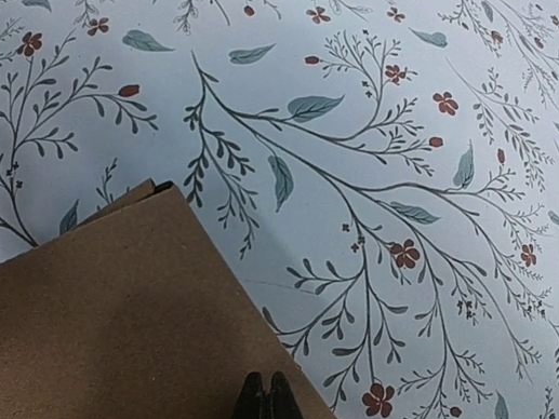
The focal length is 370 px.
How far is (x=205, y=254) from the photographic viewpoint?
0.356ft

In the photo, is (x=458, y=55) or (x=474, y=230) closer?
(x=474, y=230)

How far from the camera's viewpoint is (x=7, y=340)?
0.241 feet

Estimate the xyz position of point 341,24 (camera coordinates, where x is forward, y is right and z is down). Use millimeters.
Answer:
(202, 38, -112)

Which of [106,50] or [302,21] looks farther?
[302,21]

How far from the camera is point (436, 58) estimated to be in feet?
0.680

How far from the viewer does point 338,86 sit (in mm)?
191

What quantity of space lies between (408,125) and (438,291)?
0.090m

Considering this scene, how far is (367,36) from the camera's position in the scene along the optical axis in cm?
20.3

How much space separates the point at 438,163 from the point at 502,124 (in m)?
0.065

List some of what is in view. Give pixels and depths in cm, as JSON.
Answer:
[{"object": "cardboard", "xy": [97, 339], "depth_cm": 8.4}]

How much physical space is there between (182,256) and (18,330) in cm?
5.2

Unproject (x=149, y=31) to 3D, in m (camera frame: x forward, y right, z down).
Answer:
(0.184, -0.073, -0.101)

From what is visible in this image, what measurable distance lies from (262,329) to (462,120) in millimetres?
173

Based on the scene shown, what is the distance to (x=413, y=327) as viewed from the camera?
169mm

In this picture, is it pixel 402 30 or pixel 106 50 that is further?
pixel 402 30

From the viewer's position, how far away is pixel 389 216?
0.179 meters

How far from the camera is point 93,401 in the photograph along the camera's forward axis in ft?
0.257
